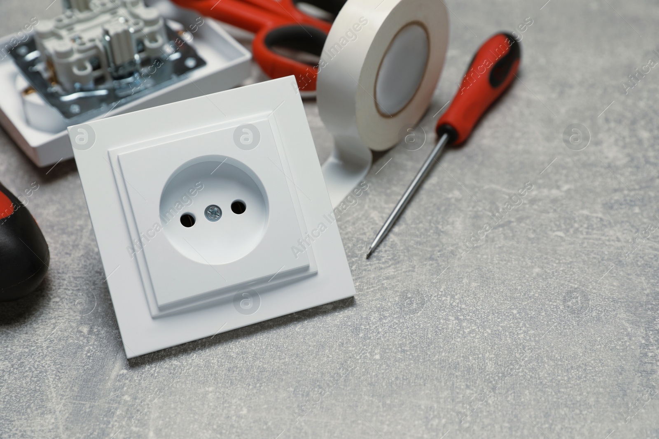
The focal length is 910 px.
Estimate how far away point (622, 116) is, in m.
0.39
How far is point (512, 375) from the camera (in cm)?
31.0
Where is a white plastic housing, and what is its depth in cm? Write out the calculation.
Location: (217, 246)
Endpoints: (78, 171), (345, 258)
Size in the image = √((345 − 78)² + (258 − 171)²) = 281 px
Real size ≈ 9.6 cm
Depth = focal length × real size / size in the image = 910 × 9.6 / 281 = 31.1 cm
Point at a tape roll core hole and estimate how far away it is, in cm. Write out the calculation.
Location: (402, 69)
Endpoints: (384, 115), (419, 24)
Size in the image = √((419 − 384)² + (115 − 24)²) = 97 px
Real size ≈ 3.8 cm
Depth = focal length × real size / size in the image = 910 × 3.8 / 97 = 35.6 cm
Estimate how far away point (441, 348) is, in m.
0.32
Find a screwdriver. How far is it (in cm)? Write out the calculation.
Location: (465, 109)
Endpoints: (366, 257), (512, 38)
Size in the image = √((512 − 366)² + (257 − 38)²) = 263 px
Real size ≈ 10.9 cm
Depth = focal length × real size / size in the image = 910 × 10.9 / 263 = 37.7 cm
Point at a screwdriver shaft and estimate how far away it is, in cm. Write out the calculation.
Location: (408, 192)
Endpoints: (366, 258), (447, 134)
Size in the image = √((447 − 366)² + (258 − 134)²) = 148 px
Real size ≈ 5.8 cm
Depth = focal length × real size / size in the image = 910 × 5.8 / 148 = 35.7 cm
